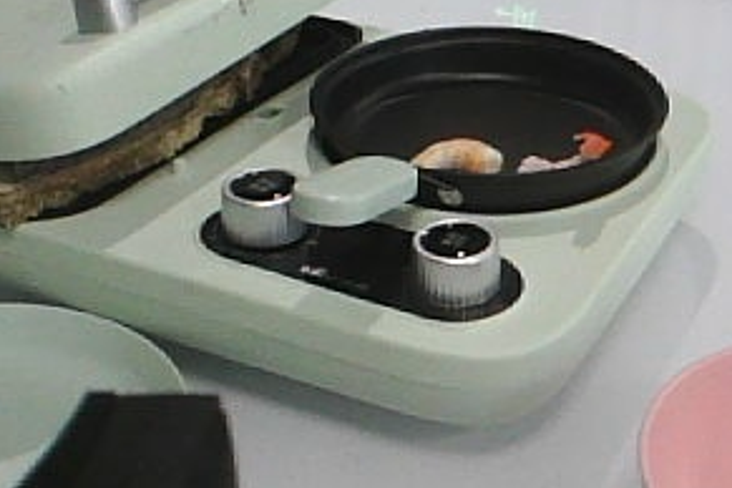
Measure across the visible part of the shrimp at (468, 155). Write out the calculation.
True size ≈ 3.9 cm
Edge pixels: (416, 155), (501, 155)
Size in the image = 501 - 416 = 85 px
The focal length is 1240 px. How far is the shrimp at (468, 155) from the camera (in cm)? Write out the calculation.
Depth = focal length × true size / size in the image = 1240 × 3.9 / 85 = 56.9 cm
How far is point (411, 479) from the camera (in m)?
0.452
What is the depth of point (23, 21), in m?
0.540
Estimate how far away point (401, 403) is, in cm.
44.6
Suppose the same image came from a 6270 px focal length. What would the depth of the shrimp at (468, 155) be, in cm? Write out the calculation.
Depth = focal length × true size / size in the image = 6270 × 3.9 / 85 = 287.7 cm
